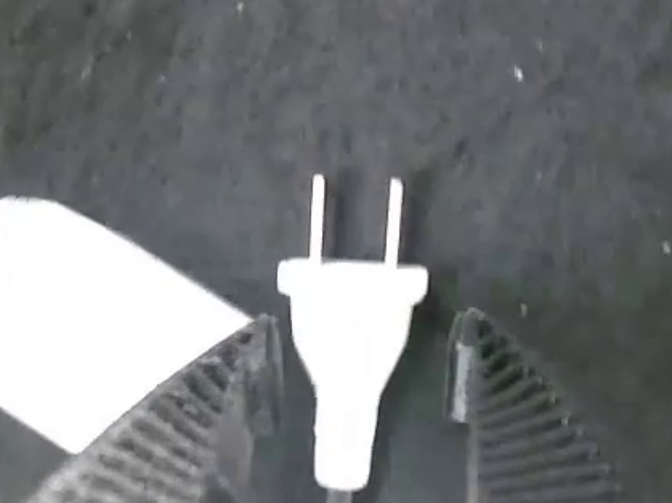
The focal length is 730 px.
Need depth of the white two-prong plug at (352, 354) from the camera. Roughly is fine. Depth: 12 cm.
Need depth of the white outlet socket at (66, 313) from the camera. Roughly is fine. Depth: 13 cm.
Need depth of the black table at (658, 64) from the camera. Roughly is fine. Depth: 12 cm.
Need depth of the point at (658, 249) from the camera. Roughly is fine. Depth: 12 cm.
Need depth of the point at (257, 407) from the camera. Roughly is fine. Depth: 12 cm.
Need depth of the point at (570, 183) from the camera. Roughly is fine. Depth: 12 cm.
